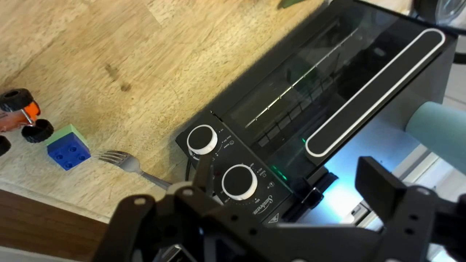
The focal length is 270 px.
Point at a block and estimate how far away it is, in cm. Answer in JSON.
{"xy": [69, 149], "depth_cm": 31.3}
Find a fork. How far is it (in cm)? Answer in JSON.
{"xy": [131, 165], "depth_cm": 41.4}
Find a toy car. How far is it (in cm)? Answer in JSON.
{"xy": [22, 112], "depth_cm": 28.3}
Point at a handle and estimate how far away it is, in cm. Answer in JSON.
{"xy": [375, 92], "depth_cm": 29.4}
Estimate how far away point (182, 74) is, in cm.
38.4
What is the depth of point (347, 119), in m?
0.29
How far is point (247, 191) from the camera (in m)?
0.31
